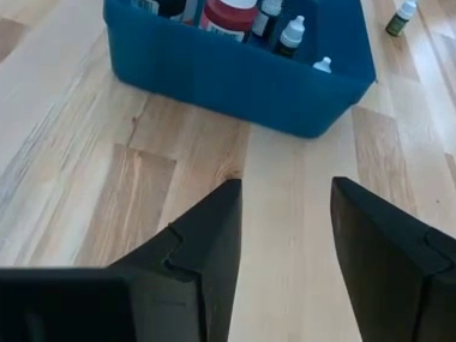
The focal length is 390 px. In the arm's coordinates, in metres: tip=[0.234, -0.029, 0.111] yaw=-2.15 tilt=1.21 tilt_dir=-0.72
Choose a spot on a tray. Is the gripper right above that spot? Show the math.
Tray: pixel (227, 78)
Spot straight below the gripper: below the picture
Gap right in the picture: about -0.006 m
Gap up in the picture: about 0.154 m
Picture right, in the arm's axes = (cos(yaw), sin(yaw)) = (cos(-2.15), sin(-2.15)) = (-0.547, -0.837)
Picture up, in the arm's axes = (-sin(yaw), cos(yaw)) = (0.837, -0.547)
Move = gap right * picture right + gap up * picture up = -0.006 * (-0.547, -0.837) + 0.154 * (0.837, -0.547) = (0.132, -0.079) m
New position = tip + move = (0.234, -0.029) + (0.132, -0.079) = (0.366, -0.108) m
Length of the move = sqrt(0.132^2 + (-0.079)^2) = 0.154 m
Lined up (within 0.02 m)? 0.154 >= 0.02, so no
